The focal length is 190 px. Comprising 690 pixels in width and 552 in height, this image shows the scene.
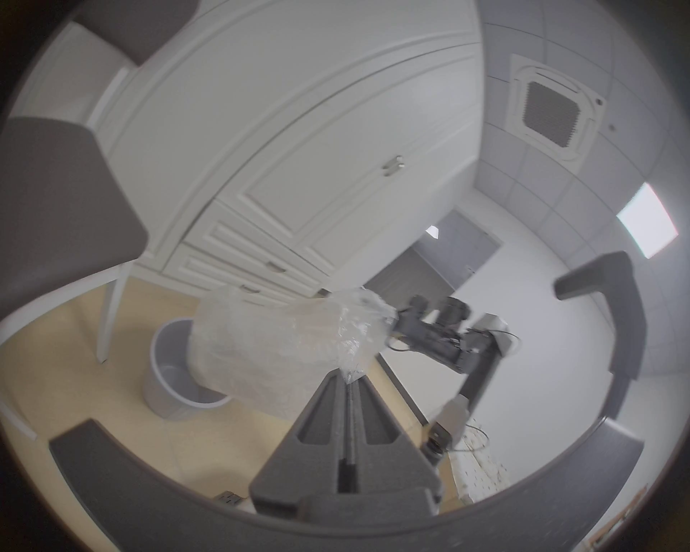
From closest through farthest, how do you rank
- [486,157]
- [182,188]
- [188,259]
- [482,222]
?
[182,188] < [188,259] < [486,157] < [482,222]

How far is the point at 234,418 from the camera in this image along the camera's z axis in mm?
479

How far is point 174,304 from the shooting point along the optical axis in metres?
0.571

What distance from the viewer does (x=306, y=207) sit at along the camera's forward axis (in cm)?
69.7

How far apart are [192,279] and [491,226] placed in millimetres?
3187

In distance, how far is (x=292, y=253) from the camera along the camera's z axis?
2.700 feet

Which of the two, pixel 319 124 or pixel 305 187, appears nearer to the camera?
pixel 319 124

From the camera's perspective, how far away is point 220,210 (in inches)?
19.73

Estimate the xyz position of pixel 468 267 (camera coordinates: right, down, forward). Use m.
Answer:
(3.056, -0.228, 4.054)

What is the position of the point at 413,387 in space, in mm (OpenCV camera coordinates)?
(826, 1311, 1941)

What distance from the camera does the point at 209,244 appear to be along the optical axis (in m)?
0.557

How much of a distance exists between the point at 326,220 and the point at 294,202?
189 millimetres

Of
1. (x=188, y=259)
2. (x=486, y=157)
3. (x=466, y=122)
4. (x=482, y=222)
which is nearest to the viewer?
(x=188, y=259)

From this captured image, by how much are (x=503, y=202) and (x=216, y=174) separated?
323.8 cm

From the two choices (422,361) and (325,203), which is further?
(422,361)

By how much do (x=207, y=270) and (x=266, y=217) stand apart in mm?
323

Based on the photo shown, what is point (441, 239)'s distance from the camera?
4.029m

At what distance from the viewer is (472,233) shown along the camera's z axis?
3.140 metres

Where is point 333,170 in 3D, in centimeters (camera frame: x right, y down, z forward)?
(-4.0, -39.7, 63.2)

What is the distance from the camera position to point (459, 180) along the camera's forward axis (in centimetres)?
209.0

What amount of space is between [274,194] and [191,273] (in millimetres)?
450

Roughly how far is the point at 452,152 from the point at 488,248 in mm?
2933

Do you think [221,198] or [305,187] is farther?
[305,187]
